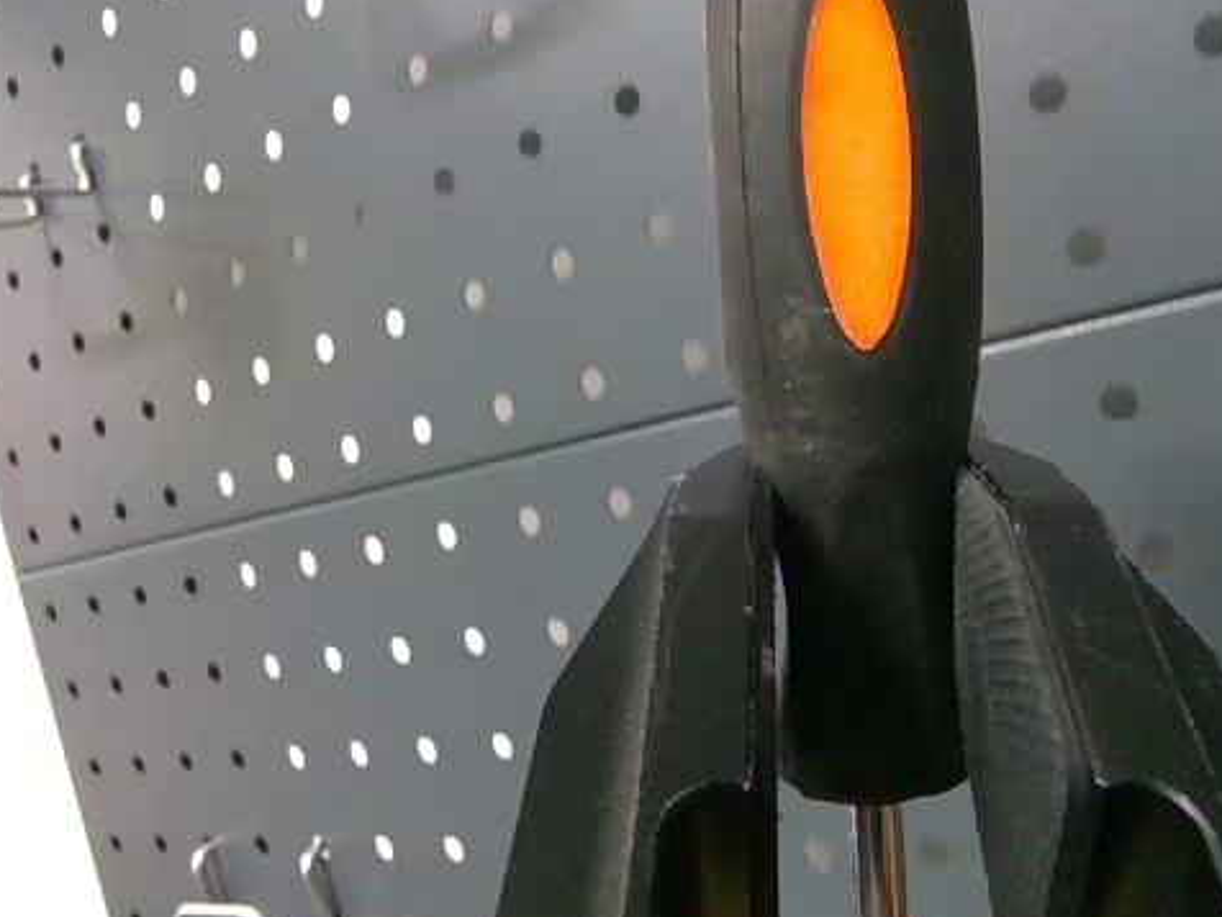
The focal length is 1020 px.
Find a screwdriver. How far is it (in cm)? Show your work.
Pixel: (840, 44)
Endpoints: (738, 410), (971, 398)
Span in the image = √((971 − 738)² + (410 − 398)²) = 233 px
Real span ≈ 2.0 cm
Distance = focal length × real span / span in the image = 1020 × 2.0 / 233 = 8.8 cm
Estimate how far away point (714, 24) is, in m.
0.088
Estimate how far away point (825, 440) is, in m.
0.086
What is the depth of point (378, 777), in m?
0.268
